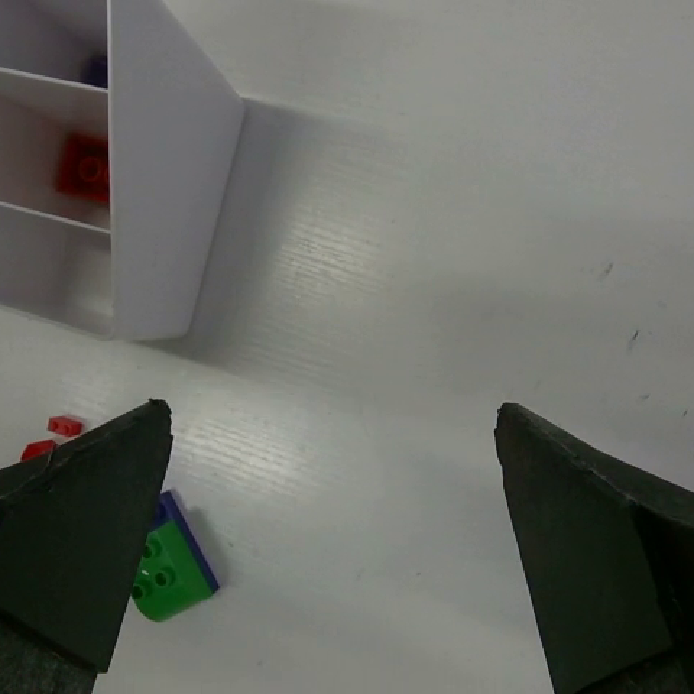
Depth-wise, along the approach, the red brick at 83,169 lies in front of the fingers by 7.5in.
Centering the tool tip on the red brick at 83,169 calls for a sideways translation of 5.7in left.
